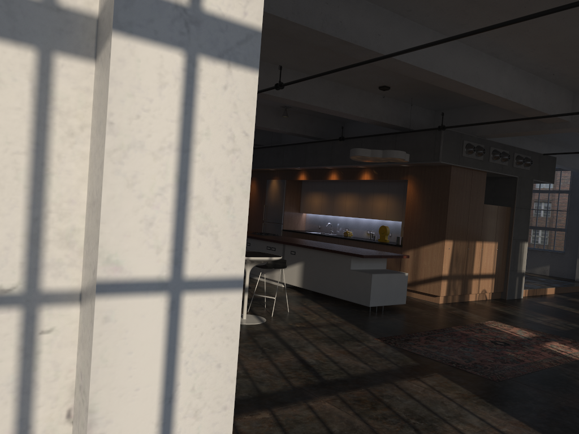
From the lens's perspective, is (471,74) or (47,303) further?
(471,74)

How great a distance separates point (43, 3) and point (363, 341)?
228 inches

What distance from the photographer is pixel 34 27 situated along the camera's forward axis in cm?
119

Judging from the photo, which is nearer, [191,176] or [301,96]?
[191,176]

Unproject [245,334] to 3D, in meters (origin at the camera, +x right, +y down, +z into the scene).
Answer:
(-0.83, 1.35, 6.36)

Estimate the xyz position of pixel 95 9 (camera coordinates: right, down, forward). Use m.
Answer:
(-0.55, -0.56, 1.27)

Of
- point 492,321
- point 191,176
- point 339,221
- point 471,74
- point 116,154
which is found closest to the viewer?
point 116,154

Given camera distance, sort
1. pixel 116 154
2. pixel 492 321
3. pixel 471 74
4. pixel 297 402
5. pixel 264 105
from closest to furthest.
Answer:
pixel 116 154 < pixel 297 402 < pixel 471 74 < pixel 492 321 < pixel 264 105

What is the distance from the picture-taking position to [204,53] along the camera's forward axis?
1.31 m

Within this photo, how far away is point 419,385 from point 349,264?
13.0 ft

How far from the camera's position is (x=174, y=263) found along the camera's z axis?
4.29 feet

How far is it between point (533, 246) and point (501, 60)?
1239 centimetres

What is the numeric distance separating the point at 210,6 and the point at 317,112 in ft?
35.5

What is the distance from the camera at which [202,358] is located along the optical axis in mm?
1378

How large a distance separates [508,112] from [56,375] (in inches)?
376

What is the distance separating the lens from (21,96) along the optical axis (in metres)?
1.19

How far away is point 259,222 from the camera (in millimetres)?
15062

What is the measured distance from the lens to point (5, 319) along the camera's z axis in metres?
1.20

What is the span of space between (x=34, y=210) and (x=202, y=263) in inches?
16.8

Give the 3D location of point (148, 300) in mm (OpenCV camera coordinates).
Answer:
(-413, 186, 1273)

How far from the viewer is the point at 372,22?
219 inches

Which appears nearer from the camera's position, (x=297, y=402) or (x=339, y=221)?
(x=297, y=402)

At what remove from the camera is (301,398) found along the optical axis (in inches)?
171
